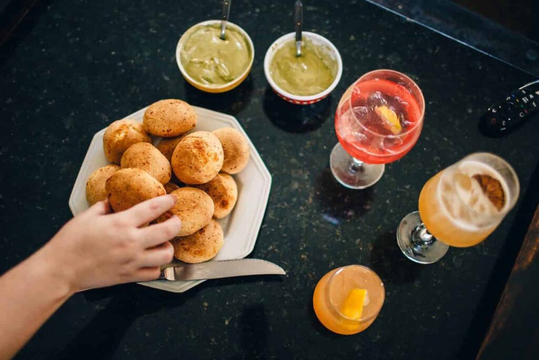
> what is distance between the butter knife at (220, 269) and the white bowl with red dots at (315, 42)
About 0.312 metres.
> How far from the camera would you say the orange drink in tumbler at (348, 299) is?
Somewhere near 0.690 metres.
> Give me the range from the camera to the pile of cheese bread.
Depth: 0.737 metres.
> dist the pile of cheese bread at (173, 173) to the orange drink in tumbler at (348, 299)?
It's about 0.251 metres.
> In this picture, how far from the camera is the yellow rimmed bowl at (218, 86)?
Maybe 0.773 metres.
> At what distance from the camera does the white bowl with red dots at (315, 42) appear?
It's about 0.790 metres away.
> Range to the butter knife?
Depth: 0.715 metres.
